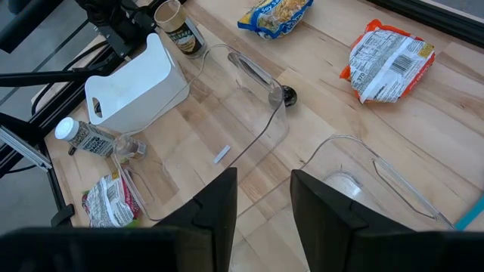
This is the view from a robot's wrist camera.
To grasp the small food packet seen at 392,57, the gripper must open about 4.3 inches.
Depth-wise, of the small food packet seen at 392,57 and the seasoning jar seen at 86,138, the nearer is the small food packet.
